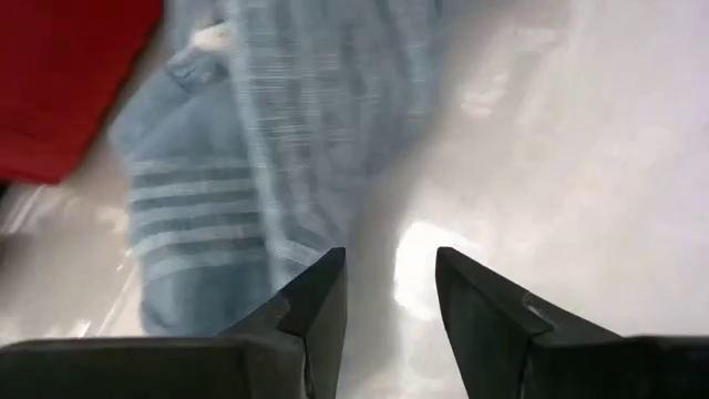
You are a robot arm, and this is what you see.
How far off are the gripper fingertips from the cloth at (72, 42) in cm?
36.4
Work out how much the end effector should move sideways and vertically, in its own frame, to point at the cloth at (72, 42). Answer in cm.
left 26.0; up 8.2
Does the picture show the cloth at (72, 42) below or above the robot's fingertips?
above
